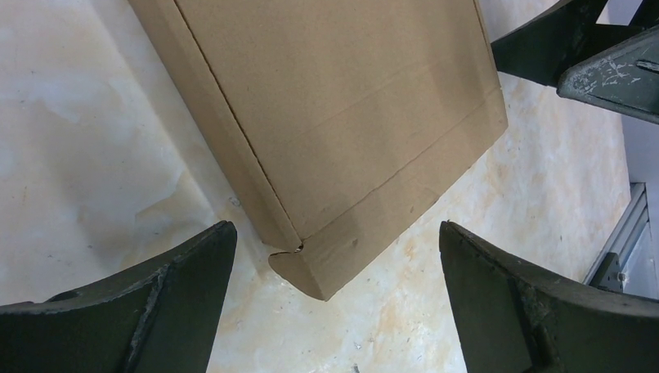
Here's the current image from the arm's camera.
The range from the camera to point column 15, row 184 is 0.12 meters.
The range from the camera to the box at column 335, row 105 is 0.16 meters.
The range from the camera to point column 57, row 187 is 0.13 meters.
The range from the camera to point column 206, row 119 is 0.14 meters.
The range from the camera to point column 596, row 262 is 0.47 meters.
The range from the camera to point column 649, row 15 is 0.23 meters.
